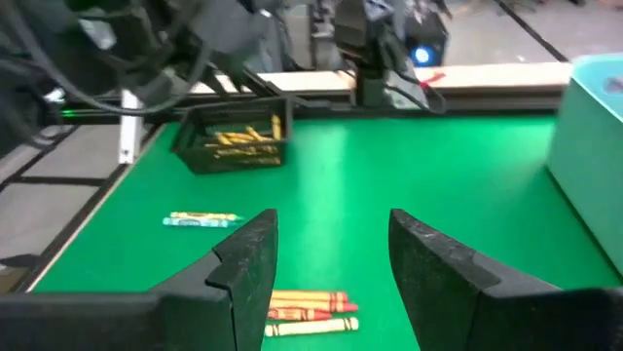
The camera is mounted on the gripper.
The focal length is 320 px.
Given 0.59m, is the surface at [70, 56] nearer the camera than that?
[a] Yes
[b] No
a

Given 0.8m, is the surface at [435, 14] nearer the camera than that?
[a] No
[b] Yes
a

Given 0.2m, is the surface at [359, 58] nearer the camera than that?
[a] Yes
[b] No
b

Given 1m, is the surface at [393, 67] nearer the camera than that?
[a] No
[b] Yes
b

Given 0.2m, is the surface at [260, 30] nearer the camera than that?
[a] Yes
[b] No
b

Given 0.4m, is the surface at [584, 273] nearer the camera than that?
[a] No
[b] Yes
b

